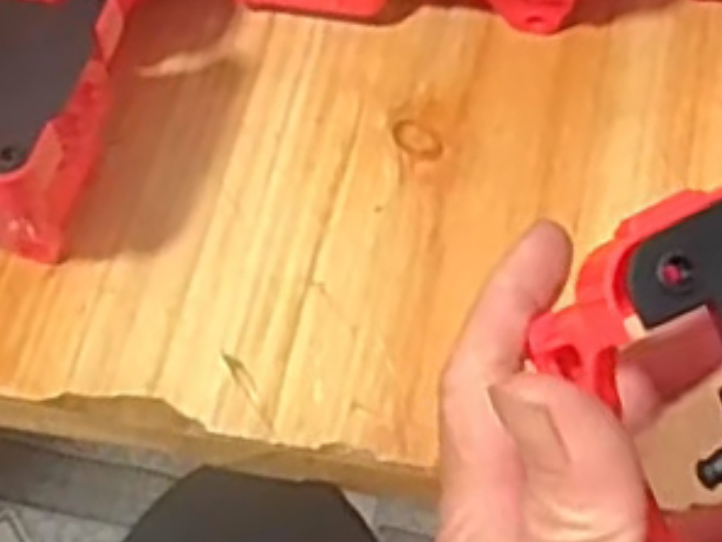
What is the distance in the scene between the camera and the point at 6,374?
457mm

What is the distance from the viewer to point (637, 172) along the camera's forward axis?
49.2cm

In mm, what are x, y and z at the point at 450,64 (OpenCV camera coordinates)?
(33, -77, 516)

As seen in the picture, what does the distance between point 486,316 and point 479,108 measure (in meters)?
0.21

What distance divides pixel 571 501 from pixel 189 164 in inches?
11.61

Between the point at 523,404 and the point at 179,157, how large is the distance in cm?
29.6

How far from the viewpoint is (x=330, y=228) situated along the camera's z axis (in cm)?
48.2

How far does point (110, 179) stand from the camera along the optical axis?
49.5cm

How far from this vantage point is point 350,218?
19.05 inches

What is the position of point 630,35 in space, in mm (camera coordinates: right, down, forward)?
(102, -89, 523)

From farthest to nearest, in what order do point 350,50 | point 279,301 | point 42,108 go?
point 350,50 → point 279,301 → point 42,108

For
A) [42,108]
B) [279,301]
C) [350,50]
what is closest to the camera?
[42,108]

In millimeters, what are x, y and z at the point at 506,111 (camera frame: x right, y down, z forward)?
(53, -58, 505)

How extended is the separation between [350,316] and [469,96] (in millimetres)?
100

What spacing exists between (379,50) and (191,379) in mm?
147

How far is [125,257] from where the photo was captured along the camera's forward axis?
48.0 cm

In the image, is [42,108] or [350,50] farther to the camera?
[350,50]

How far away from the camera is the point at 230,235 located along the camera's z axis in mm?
483

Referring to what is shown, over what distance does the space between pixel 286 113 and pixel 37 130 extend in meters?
0.13

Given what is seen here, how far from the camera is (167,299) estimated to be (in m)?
0.47

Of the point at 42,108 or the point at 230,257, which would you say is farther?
the point at 230,257

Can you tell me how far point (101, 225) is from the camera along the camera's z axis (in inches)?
19.12
